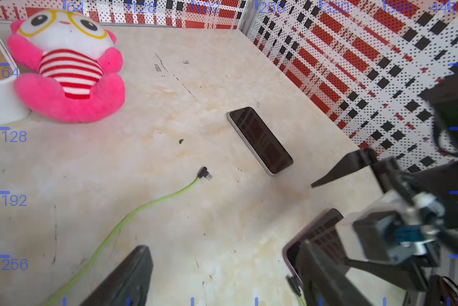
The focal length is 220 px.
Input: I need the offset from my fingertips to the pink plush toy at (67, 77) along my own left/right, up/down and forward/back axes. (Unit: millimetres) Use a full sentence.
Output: Relative to the gripper's fingertips, the pink plush toy at (67, 77) is positioned 197 mm left, 25 mm up and 208 mm forward.
